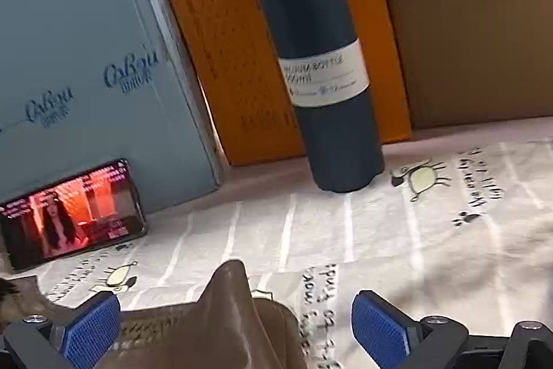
The phone is the target. Which way does the dark blue vacuum bottle have to move in the image to reach it, right or left?
Answer:
left
Is the blue foam board at (5,98) to the right of the dark blue vacuum bottle or to the left of it, in the image?
Answer:
left
Estimate the width of the phone: is it below 20 centimetres?
Answer:
yes
